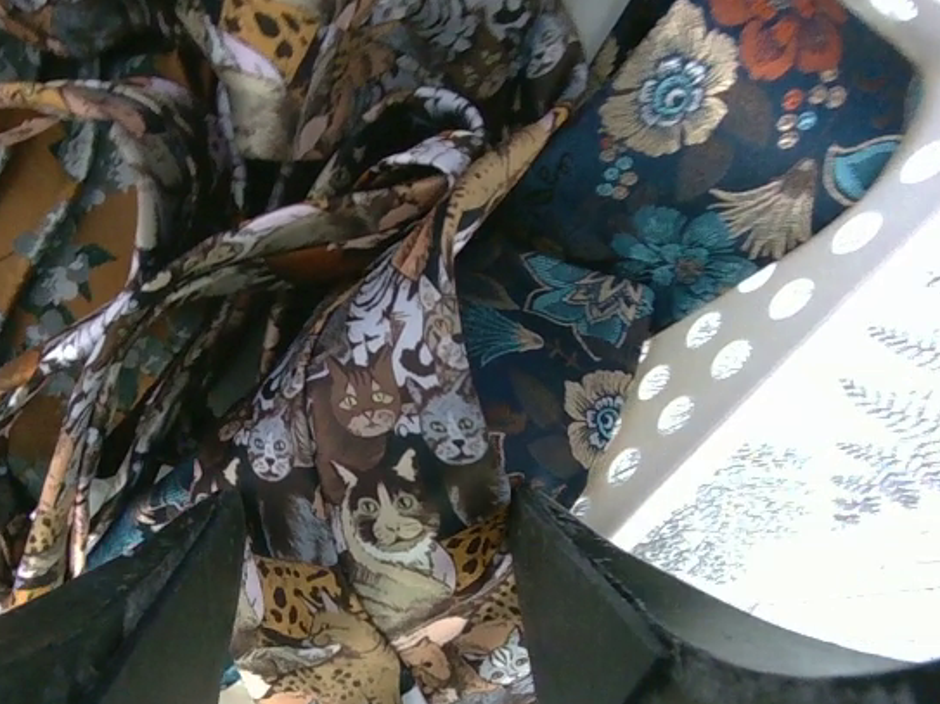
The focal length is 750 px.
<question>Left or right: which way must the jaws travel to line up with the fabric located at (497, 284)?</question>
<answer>Easy: right.</answer>
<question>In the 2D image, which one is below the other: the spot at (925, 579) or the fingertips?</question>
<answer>The spot at (925, 579) appears below the fingertips in the 2D image.</answer>
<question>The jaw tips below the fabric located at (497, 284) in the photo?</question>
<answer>Yes.</answer>
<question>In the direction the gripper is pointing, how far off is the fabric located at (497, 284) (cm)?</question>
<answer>Close to 4 cm.</answer>
